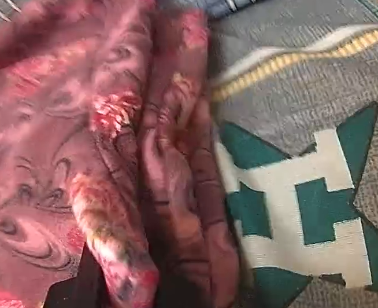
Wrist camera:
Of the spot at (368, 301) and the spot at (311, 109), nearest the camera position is the spot at (368, 301).
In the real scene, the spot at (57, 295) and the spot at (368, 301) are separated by 9.8 cm, point to point.
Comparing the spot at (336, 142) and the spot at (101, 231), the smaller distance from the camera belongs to the spot at (101, 231).
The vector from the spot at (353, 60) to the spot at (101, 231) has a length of 12.6 cm.
